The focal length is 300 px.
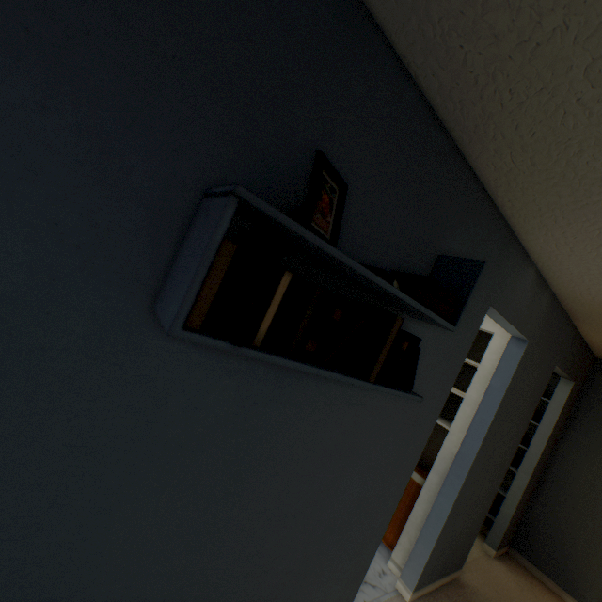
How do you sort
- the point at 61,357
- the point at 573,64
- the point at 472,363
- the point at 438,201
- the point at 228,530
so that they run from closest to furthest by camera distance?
the point at 61,357 < the point at 573,64 < the point at 228,530 < the point at 438,201 < the point at 472,363

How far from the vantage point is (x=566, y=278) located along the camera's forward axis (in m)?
1.90

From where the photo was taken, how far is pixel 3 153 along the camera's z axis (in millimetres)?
532

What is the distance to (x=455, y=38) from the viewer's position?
31.9 inches

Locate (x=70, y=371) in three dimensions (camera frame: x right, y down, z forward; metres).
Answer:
(-0.52, 0.16, 0.67)

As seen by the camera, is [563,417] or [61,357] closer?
[61,357]

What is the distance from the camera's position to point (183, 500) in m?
0.92

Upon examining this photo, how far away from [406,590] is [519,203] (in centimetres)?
273

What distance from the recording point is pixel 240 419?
3.15 ft

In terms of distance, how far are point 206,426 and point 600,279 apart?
222 centimetres

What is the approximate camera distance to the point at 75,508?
0.75 metres

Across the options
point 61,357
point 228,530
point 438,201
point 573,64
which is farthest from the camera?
point 438,201

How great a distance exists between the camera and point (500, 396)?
2.20 metres

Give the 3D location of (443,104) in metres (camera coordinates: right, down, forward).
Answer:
(0.49, -0.68, 1.04)

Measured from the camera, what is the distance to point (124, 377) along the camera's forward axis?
738 millimetres

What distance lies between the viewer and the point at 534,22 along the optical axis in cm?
70

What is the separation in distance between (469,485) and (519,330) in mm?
1247

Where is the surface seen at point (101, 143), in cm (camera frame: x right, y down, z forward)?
(-40, -31, 60)

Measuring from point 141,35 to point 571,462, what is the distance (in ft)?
16.3

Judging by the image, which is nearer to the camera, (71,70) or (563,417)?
(71,70)

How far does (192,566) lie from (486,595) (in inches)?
122

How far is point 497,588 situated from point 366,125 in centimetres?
406

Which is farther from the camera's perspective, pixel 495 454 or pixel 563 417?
pixel 563 417
